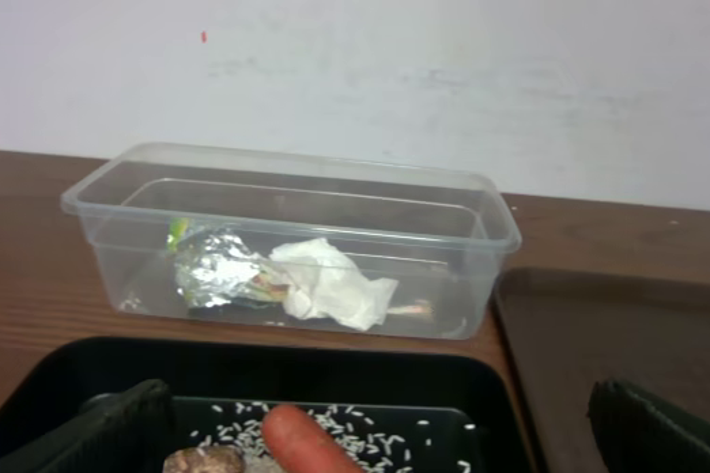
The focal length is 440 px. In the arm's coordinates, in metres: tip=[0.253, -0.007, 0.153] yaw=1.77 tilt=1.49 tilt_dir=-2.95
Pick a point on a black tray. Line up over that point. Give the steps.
Black tray: at (407, 388)
Where the gripper would land: below the image
Error right in the image ≈ 0.034 m
Error up in the image ≈ 0.136 m
Image right, in the arm's axes = (cos(yaw), sin(yaw)) = (cos(1.77), sin(1.77)) = (-0.198, 0.980)
Image up, in the arm's axes = (-sin(yaw), cos(yaw)) = (-0.980, -0.198)
Move = error right × image right + error up × image up = 0.034 × (-0.198, 0.980) + 0.136 × (-0.980, -0.198) = (-0.140, 0.006) m
New position = tip + move = (0.253, -0.007) + (-0.140, 0.006) = (0.113, -0.001) m
Distance to move = √((-0.140)² + 0.006²) = 0.140 m
Lined up already (within 0.02 m)? 0.140 ≥ 0.02, so no
